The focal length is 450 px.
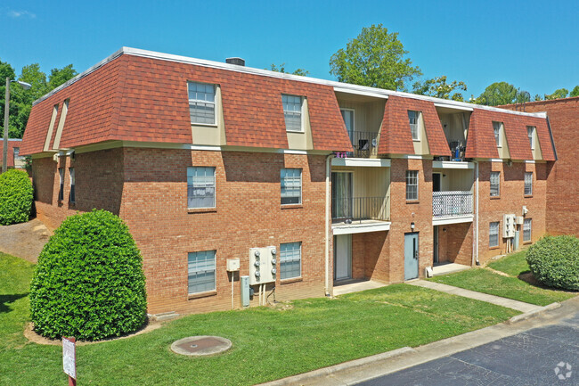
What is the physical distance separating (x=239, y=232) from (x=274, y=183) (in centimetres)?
226

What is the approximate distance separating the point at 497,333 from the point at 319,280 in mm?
6642

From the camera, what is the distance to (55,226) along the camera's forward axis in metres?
20.5

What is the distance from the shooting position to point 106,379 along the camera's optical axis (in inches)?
353

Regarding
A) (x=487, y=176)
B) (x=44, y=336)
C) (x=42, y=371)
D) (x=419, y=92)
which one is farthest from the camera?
(x=419, y=92)

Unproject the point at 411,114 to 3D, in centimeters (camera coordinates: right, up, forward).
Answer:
(566, 362, 2103)

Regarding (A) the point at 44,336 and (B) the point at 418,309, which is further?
(B) the point at 418,309

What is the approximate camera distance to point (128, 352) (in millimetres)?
10242

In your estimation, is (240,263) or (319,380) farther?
(240,263)

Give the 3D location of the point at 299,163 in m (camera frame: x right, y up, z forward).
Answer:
(0.39, 1.11, 17.11)

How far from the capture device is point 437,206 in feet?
74.1

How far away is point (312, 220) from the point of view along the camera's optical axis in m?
17.6

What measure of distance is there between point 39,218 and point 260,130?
14.3 meters

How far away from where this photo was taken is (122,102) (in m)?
13.0

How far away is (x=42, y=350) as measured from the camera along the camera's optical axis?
10242 mm

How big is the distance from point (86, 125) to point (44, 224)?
10.4m

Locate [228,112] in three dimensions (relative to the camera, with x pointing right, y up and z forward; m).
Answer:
(-2.00, 2.62, 14.89)

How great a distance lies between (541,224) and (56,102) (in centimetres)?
2745

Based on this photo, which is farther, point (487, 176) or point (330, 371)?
point (487, 176)

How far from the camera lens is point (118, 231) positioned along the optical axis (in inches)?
468

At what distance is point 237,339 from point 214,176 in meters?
5.68

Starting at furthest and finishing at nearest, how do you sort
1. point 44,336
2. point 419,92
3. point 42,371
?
point 419,92 → point 44,336 → point 42,371

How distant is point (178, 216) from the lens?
1427 centimetres
